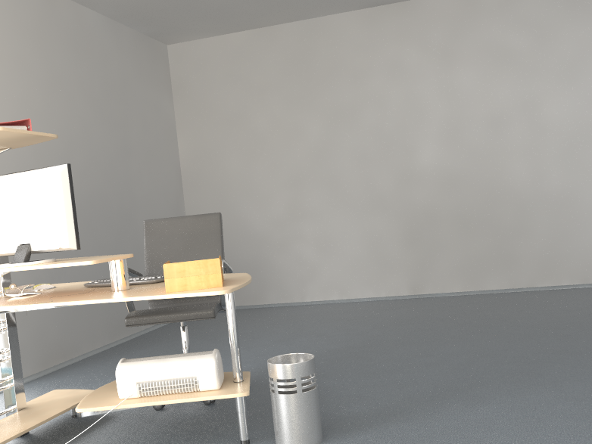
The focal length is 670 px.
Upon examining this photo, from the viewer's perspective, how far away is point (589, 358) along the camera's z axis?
12.5 ft

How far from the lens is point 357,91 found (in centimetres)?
696

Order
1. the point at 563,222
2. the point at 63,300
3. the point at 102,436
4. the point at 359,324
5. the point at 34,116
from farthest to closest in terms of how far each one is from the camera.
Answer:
the point at 563,222
the point at 359,324
the point at 34,116
the point at 102,436
the point at 63,300

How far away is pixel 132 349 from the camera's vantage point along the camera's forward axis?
220 inches

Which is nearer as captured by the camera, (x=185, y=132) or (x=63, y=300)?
(x=63, y=300)

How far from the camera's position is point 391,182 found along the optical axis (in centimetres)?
691

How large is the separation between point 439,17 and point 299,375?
4941 mm

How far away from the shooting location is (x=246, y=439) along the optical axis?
9.61 ft

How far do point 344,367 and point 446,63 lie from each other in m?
3.75

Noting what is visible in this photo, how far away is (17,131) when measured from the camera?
2.87 m

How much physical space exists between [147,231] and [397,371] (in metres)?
1.74

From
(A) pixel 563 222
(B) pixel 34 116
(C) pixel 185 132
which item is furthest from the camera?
(C) pixel 185 132

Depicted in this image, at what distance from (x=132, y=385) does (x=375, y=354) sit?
207 cm

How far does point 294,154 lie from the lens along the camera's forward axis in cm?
718

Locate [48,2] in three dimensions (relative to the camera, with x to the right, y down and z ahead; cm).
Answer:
(-199, -177, 545)

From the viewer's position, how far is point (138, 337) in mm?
6132

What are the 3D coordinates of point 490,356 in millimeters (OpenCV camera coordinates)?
(1190, 823, 4083)

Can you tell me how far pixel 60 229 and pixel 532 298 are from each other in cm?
456

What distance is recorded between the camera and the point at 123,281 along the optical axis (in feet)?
9.72

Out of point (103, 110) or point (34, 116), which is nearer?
point (34, 116)

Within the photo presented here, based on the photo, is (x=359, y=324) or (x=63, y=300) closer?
(x=63, y=300)

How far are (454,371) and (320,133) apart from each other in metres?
3.78

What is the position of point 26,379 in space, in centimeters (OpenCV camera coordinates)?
(-190, 111, 469)
